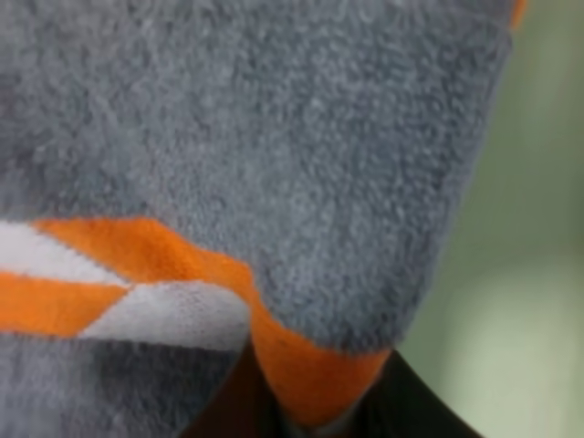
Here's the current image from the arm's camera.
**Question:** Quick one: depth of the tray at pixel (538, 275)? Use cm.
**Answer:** 20.9 cm

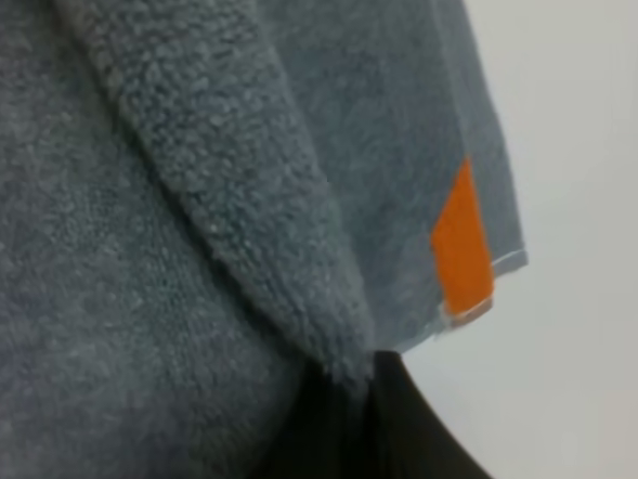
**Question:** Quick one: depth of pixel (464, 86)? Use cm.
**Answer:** 18.6 cm

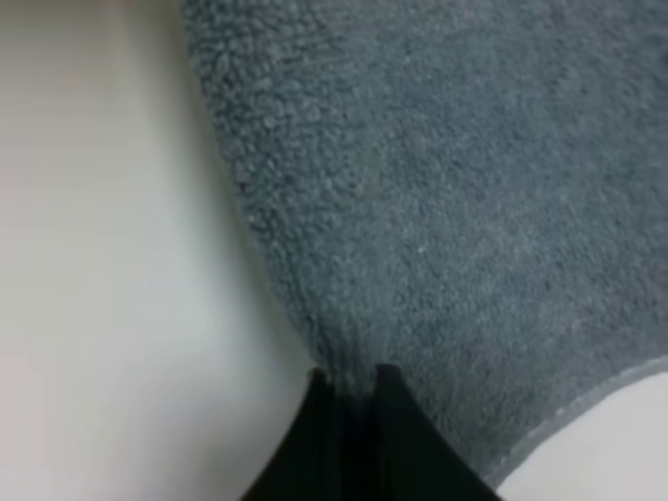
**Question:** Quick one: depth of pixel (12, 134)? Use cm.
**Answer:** 16.3 cm

